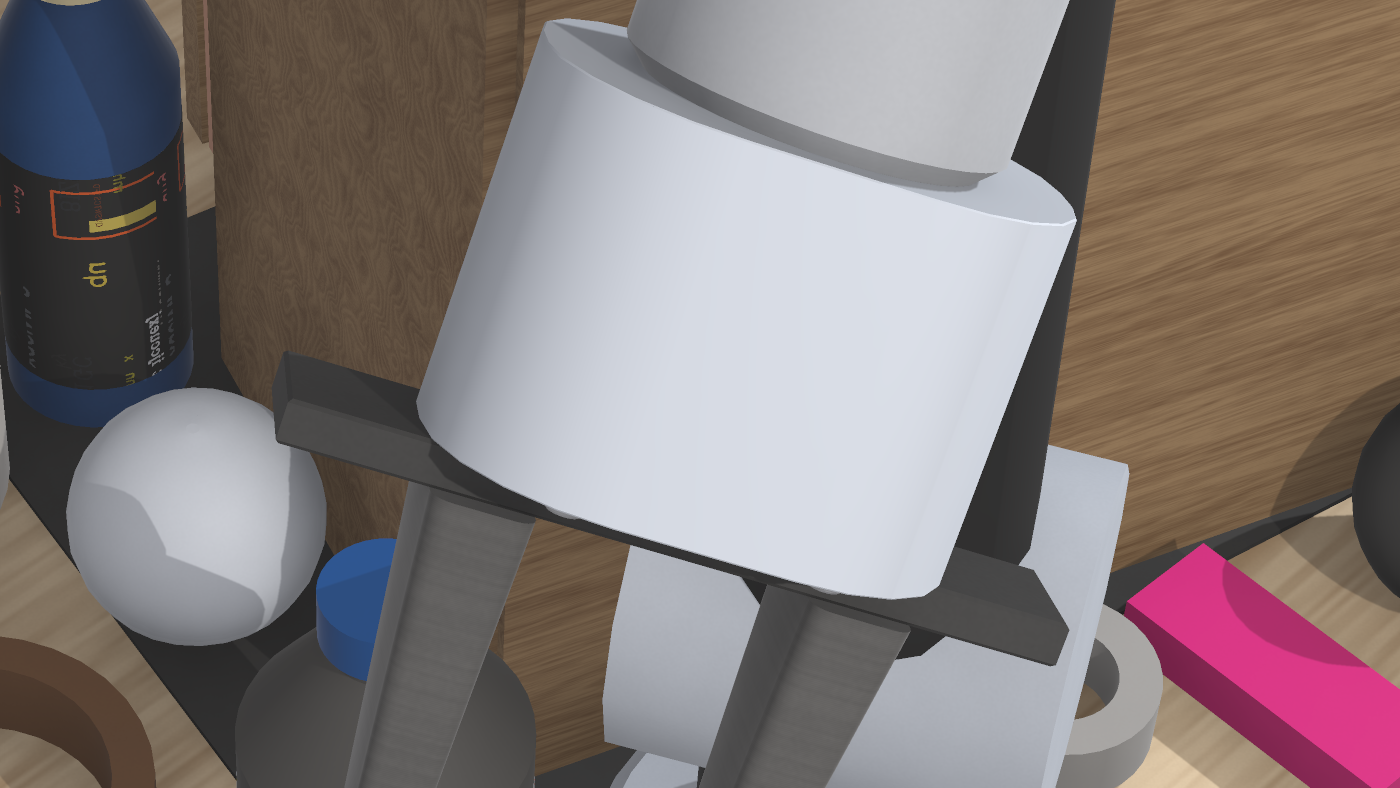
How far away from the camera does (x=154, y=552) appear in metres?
1.01

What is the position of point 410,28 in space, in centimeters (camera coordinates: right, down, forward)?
(-6.4, -8.1, 89.3)

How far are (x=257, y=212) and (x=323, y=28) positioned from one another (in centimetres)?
11.1

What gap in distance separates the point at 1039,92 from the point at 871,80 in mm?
252

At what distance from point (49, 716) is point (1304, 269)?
340 mm

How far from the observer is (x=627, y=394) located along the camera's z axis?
0.48m

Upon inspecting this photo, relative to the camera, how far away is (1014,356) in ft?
1.64

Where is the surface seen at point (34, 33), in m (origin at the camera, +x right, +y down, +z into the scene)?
(-0.168, -0.091, 1.024)

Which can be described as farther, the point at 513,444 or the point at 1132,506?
the point at 1132,506

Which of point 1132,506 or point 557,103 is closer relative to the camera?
point 557,103

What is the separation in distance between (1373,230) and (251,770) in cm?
33.5

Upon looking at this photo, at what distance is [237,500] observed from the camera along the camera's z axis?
1.02 m

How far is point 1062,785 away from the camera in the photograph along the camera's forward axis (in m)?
1.04

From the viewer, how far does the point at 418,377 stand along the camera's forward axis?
0.97 metres

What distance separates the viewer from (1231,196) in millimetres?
1003

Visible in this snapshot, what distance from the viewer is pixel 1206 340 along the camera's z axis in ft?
3.42

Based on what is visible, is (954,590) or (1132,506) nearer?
(954,590)

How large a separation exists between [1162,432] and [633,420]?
1.936 feet

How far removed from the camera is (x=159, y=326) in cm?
109.5

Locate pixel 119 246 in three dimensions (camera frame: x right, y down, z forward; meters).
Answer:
(-0.153, -0.039, 1.064)

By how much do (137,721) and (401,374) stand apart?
11.6cm
